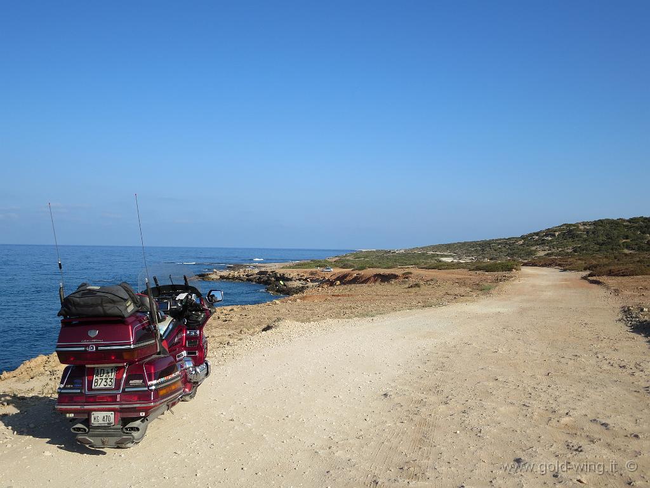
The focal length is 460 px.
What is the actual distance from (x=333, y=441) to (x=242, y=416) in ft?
4.78

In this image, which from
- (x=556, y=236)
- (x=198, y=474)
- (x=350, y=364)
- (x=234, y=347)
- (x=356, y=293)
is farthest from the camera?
(x=556, y=236)

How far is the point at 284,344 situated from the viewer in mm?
10688

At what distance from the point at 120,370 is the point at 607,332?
37.0 ft

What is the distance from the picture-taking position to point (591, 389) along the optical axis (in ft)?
22.8

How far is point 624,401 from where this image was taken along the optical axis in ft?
20.7

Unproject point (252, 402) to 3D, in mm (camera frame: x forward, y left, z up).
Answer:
(6863, 1078, -2349)

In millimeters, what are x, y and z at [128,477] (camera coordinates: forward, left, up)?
(4688, 1991, -2364)

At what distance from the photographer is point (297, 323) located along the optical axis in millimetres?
13664

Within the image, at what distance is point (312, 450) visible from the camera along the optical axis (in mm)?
5254

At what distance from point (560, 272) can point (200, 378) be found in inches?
1243

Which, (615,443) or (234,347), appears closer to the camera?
(615,443)

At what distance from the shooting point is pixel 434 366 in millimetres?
8812

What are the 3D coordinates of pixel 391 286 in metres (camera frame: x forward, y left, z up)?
(26.70, -3.87, -2.47)

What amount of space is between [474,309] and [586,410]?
34.7 ft

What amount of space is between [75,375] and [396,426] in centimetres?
385

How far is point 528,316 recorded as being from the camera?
14.8 m

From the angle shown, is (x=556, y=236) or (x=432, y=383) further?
(x=556, y=236)

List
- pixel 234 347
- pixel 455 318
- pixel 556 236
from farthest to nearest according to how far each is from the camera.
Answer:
pixel 556 236 > pixel 455 318 > pixel 234 347

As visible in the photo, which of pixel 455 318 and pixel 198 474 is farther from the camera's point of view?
pixel 455 318

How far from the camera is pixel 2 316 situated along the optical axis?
72.4 feet

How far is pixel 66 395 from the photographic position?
496 cm

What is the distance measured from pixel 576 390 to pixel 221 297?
18.4 feet
